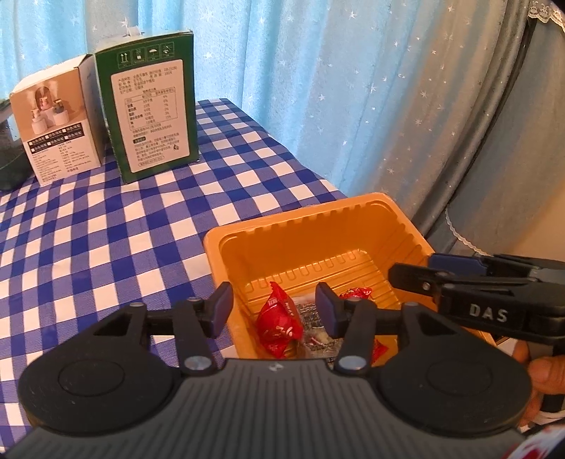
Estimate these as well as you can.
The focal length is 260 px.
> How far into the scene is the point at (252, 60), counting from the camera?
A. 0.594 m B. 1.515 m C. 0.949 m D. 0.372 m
A.
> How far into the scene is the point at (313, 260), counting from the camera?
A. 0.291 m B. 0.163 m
A.
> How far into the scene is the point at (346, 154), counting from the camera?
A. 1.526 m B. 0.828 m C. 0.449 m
B.
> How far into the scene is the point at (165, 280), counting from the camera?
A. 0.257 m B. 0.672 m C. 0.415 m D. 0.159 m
A.
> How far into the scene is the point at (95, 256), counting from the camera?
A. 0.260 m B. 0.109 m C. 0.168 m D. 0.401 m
A.
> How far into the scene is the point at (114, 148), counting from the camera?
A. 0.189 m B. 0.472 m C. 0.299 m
C.
